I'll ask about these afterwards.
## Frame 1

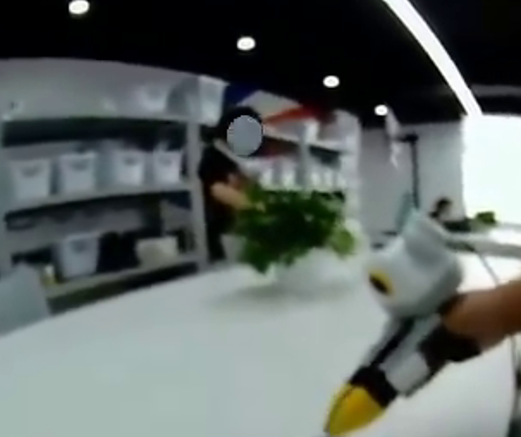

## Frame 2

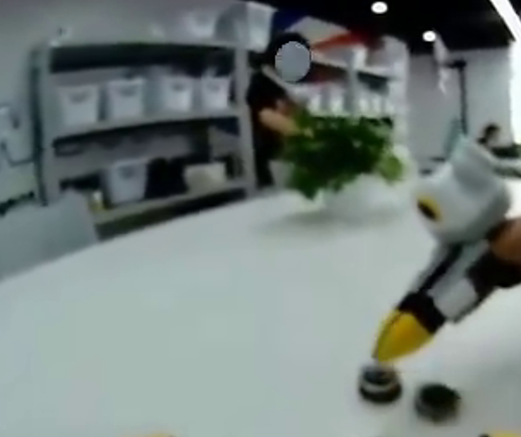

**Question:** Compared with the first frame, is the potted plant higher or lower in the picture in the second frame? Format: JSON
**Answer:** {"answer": "higher"}

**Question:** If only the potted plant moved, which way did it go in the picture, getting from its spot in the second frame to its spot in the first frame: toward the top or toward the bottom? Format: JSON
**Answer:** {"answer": "toward the bottom"}

